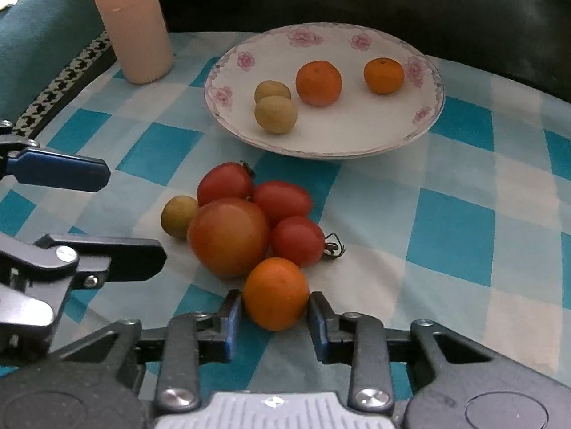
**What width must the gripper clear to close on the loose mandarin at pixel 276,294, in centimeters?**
Roughly 2.8 centimeters.

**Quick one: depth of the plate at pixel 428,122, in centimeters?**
Around 18.8 centimeters.

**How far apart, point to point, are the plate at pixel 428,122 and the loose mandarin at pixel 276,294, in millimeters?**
They're about 145 millimeters apart.

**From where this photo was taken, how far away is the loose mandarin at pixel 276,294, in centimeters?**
It's 13.1 centimeters away.

